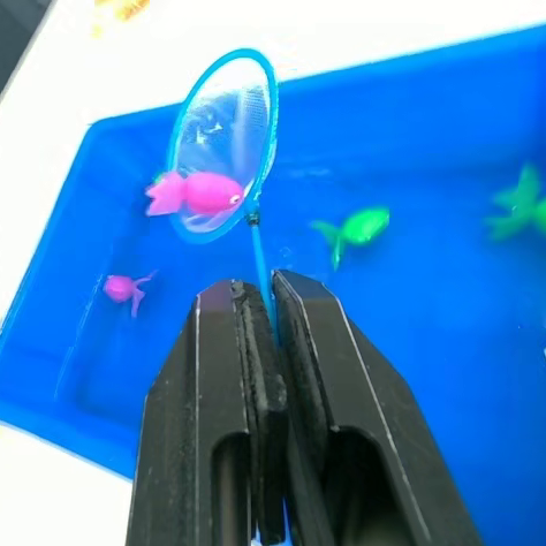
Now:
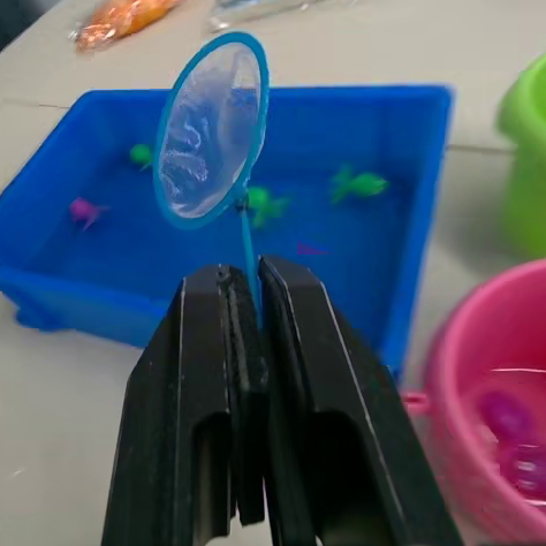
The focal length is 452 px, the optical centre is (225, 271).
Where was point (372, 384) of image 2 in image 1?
on the gripper
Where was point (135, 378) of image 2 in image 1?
on the gripper
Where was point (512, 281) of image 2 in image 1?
out of view
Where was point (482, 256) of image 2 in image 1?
out of view
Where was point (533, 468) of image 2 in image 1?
out of view
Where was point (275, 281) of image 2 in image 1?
on the gripper
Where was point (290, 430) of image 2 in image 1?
on the gripper
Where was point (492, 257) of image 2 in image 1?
out of view
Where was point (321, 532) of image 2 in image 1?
on the gripper
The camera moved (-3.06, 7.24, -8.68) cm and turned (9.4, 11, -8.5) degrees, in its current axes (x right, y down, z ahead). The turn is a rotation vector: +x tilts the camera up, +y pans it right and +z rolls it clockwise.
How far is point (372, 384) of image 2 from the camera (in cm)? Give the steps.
In image 1: it moves with the camera, so can't triangulate
Depth ~ 6.0 cm
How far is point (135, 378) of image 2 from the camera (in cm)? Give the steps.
In image 1: it moves with the camera, so can't triangulate
Depth ~ 6.4 cm
